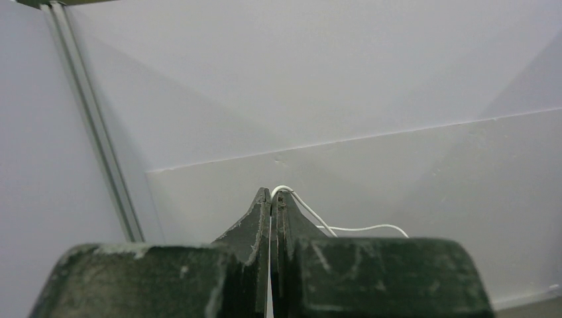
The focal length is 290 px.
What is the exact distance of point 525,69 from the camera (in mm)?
672

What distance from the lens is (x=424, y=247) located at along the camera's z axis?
0.034m

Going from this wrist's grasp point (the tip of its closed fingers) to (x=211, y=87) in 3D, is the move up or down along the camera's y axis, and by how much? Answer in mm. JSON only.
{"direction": "up", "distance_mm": 170}

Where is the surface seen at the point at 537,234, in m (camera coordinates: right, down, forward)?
(0.742, 0.215, 0.819)

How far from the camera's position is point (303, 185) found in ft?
2.283

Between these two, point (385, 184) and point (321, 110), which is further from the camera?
point (385, 184)

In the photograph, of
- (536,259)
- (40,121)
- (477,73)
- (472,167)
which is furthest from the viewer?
(536,259)

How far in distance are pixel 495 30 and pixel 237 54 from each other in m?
0.581

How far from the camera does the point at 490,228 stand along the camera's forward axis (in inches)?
31.29

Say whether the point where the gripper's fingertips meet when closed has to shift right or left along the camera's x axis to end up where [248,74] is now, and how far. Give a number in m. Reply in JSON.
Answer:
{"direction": "left", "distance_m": 0.066}

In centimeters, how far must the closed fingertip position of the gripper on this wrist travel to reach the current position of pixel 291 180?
54.1

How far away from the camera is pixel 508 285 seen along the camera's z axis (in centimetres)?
86.3

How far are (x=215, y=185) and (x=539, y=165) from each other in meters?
0.846

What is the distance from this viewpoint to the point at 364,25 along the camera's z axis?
0.606 m

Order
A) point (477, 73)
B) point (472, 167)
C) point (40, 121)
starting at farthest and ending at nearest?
1. point (472, 167)
2. point (477, 73)
3. point (40, 121)

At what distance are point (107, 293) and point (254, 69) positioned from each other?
0.611 metres

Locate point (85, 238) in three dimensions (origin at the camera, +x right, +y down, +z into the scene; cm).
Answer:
(-45.5, 18.3, 66.0)

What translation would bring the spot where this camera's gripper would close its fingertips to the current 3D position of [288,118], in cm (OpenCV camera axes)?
(2.0, -11.1, 49.6)

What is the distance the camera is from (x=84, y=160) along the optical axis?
0.610 metres

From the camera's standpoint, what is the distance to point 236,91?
0.613 m

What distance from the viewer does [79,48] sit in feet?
1.807

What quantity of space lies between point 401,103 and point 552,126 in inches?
16.40

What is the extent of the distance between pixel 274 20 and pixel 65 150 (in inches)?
20.30

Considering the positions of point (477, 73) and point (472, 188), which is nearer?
point (477, 73)

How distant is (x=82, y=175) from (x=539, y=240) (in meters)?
1.221

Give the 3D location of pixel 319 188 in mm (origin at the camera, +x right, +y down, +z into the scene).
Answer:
(93, 71, 703)

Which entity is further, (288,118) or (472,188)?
(472,188)
